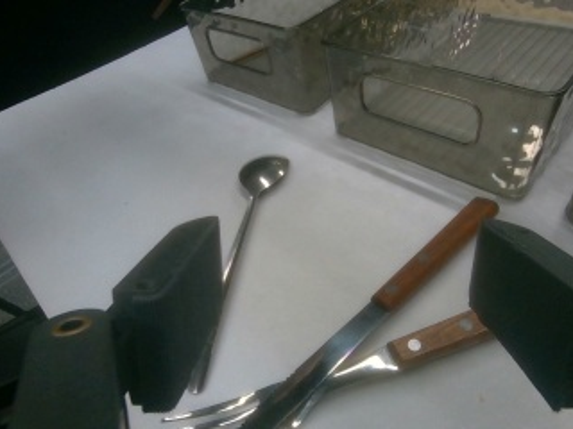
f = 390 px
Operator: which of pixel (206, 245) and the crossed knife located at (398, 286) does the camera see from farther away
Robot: The crossed knife located at (398, 286)
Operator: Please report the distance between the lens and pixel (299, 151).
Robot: ~30.9 cm
